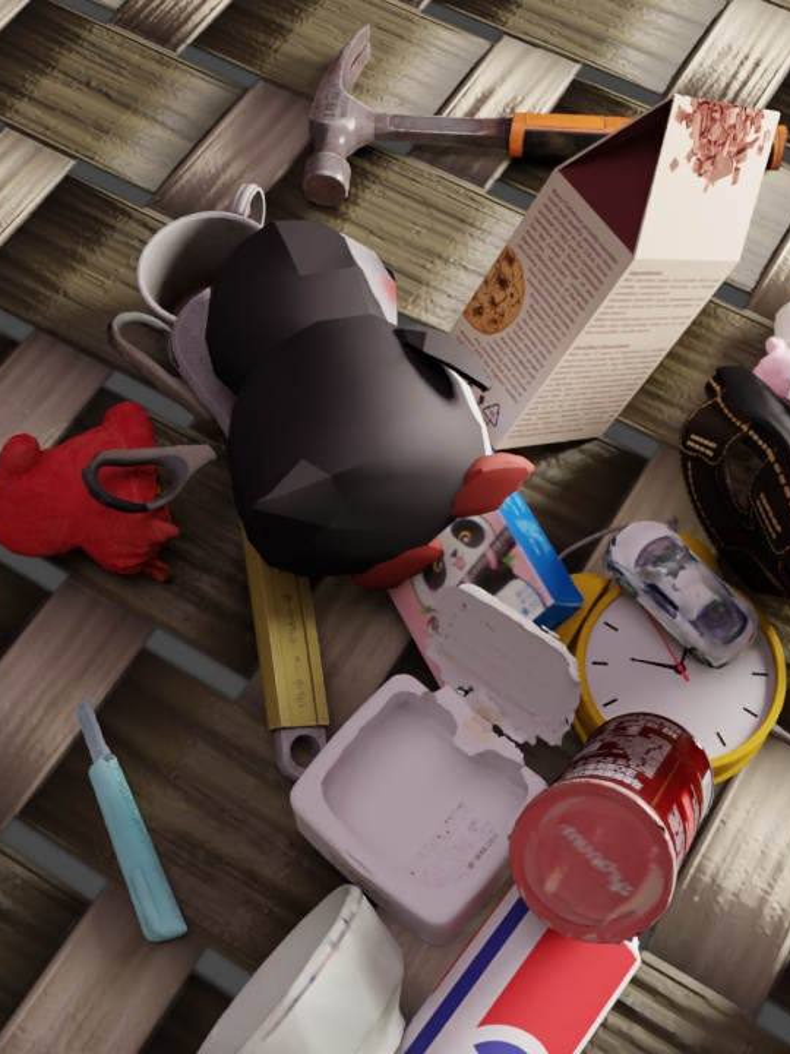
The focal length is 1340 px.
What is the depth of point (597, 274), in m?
0.688
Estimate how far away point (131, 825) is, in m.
0.685
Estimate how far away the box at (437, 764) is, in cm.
65.0
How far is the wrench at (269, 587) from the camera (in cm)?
72.6
